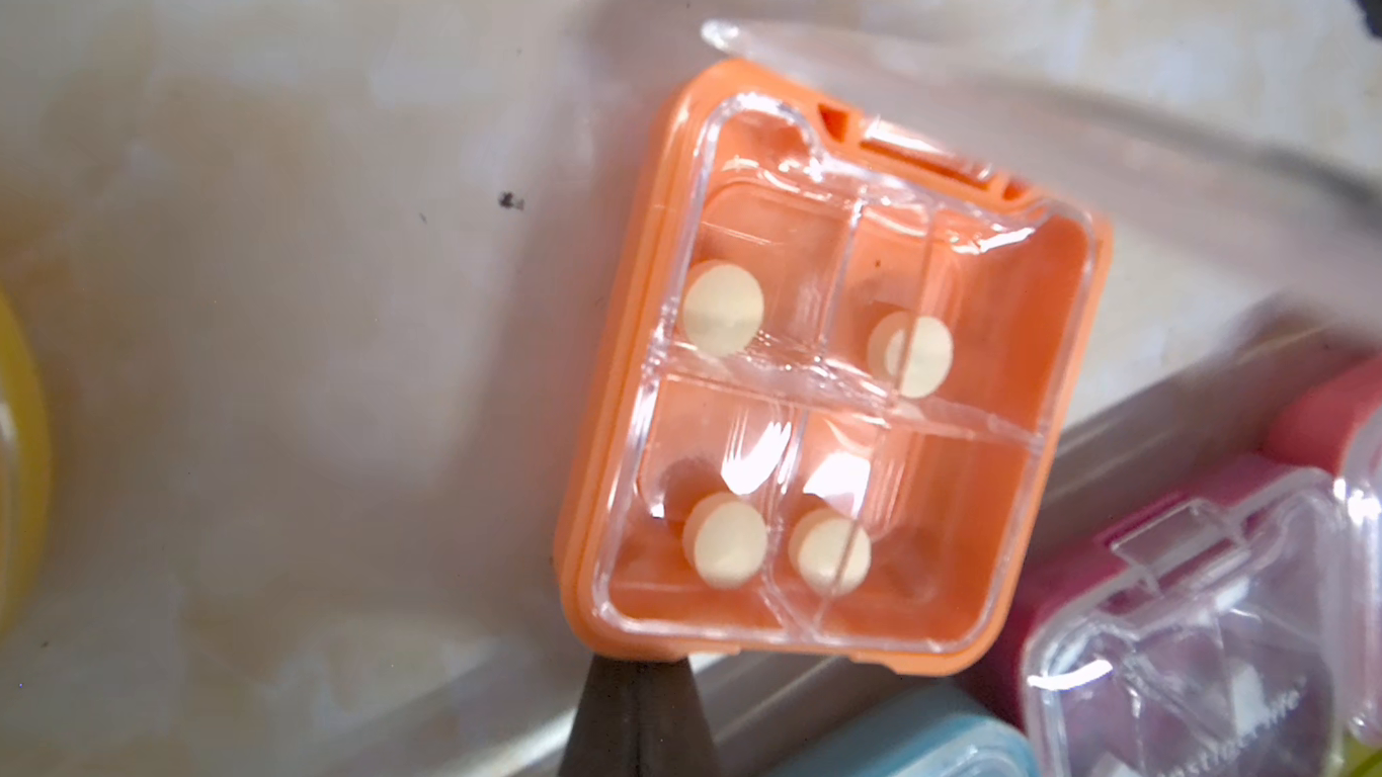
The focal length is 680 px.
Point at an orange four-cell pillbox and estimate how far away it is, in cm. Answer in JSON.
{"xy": [915, 266], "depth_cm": 9.7}
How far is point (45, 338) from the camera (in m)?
0.074
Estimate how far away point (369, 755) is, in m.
0.092
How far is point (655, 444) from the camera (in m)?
0.091
